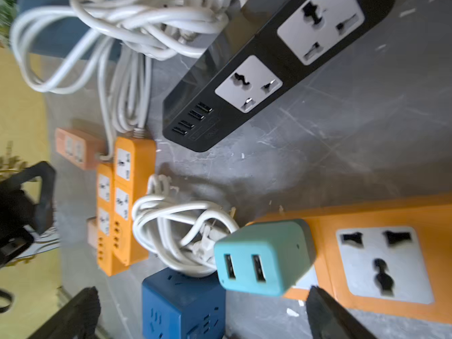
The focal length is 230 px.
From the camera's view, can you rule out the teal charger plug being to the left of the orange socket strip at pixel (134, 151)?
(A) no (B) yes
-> B
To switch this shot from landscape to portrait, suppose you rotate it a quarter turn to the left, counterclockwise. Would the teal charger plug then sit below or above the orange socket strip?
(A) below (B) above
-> B
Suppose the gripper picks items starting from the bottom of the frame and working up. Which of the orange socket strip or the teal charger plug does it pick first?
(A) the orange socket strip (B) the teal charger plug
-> B
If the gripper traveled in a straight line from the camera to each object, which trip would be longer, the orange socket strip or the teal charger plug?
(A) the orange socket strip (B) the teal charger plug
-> A
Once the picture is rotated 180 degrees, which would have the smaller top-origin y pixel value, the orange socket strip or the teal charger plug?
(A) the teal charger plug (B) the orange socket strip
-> A
